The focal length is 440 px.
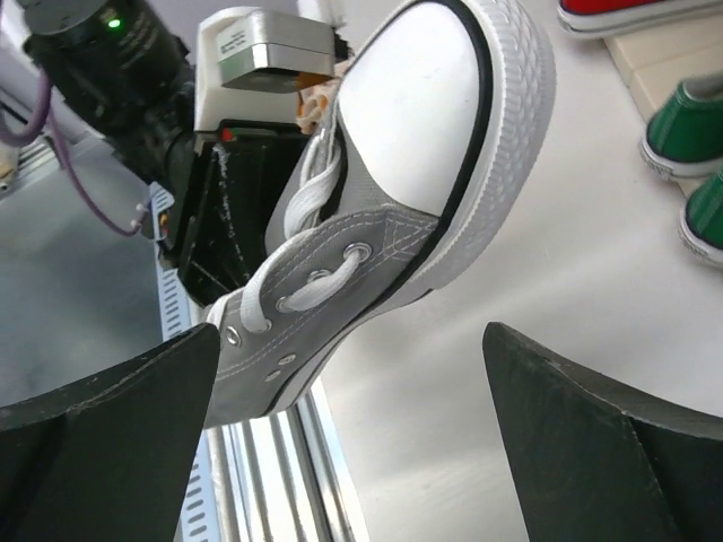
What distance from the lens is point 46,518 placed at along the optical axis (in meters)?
0.068

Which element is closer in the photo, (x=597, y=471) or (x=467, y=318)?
(x=597, y=471)

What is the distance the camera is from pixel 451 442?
0.352 meters

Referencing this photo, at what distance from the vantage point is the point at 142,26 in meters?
0.222

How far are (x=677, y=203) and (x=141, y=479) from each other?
0.429 metres

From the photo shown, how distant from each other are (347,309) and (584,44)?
47.7 cm

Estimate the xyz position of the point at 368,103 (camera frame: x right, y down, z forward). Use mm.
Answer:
(2, -55, 142)

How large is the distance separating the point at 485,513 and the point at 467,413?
0.236 feet

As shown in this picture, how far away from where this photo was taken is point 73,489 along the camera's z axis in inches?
2.88

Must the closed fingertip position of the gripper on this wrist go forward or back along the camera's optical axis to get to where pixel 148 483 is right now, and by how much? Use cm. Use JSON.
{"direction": "back", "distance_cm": 5.0}

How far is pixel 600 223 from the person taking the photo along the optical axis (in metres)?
0.385

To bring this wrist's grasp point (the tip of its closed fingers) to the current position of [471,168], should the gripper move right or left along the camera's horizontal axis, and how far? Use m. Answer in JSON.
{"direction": "right", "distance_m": 0.036}

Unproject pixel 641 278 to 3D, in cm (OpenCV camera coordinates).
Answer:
(22.6, 0.3, 35.3)

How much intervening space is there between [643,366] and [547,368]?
0.282 meters

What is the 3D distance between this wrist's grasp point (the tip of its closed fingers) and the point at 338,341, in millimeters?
44

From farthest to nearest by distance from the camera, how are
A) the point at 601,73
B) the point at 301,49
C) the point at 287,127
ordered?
the point at 601,73, the point at 287,127, the point at 301,49

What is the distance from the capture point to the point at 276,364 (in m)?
0.186

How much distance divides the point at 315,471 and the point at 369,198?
1.027ft

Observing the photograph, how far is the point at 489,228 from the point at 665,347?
0.266 metres

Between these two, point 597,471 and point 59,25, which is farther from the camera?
point 59,25

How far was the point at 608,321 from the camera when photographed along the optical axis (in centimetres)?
34.9

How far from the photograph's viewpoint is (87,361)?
1.773ft

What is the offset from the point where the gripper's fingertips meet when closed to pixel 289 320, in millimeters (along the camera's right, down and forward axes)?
(-23, -3, 15)

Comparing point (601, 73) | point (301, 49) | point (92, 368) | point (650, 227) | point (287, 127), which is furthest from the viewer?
point (92, 368)

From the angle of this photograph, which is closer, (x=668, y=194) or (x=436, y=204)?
(x=436, y=204)

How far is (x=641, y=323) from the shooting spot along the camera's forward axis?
1.113ft

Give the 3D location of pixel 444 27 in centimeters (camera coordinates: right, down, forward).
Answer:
(2.4, -7.1, 12.6)
